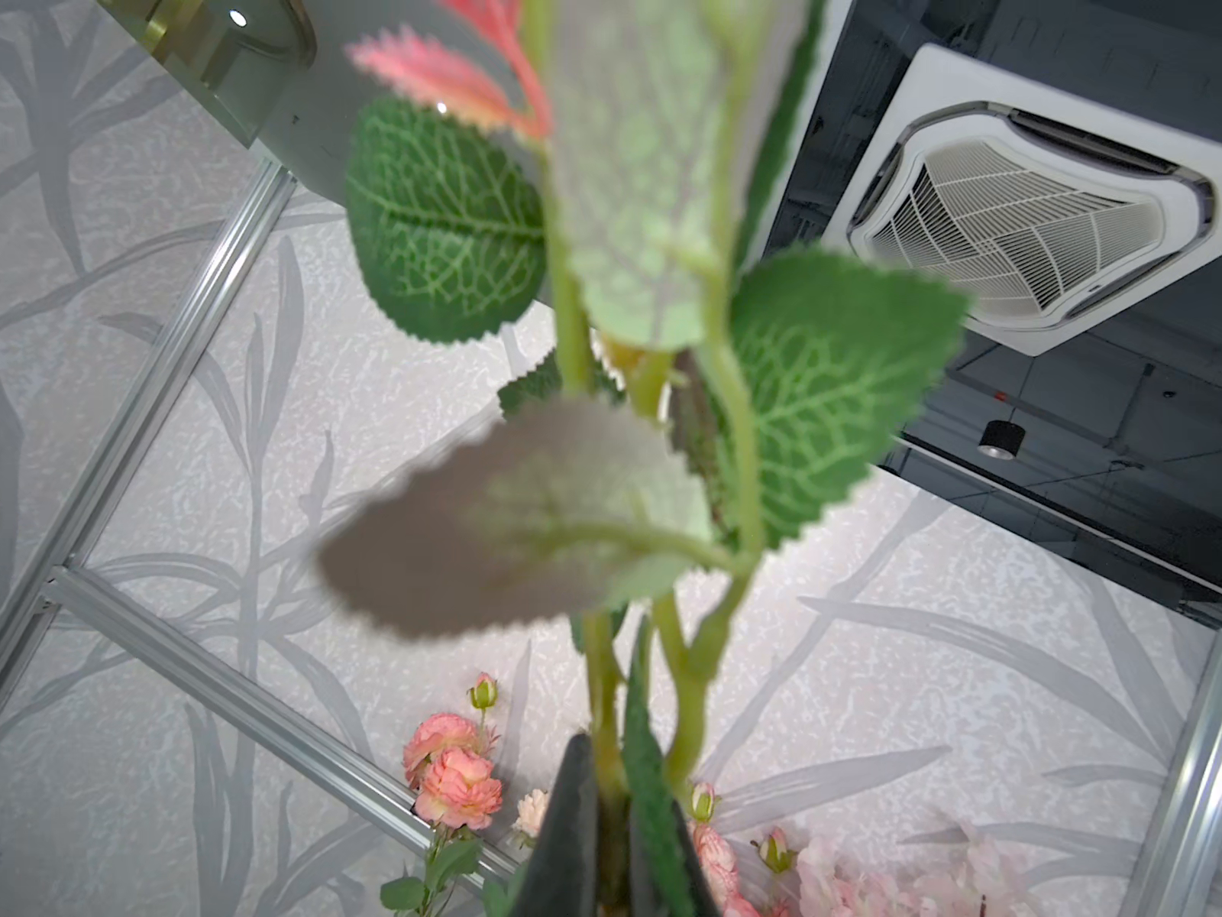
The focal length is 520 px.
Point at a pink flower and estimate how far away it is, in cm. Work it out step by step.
Pixel: (460, 797)
Endpoints: (424, 778), (501, 804)
Size in pixels = sqrt((501 - 424)^2 + (804 - 778)^2) = 81 px
Real size: about 7.4 cm
Depth = focal length * real size / size in pixels = 520 * 7.4 / 81 = 47.5 cm
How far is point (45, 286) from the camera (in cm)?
53.4
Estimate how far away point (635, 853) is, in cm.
6.7
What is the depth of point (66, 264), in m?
0.540
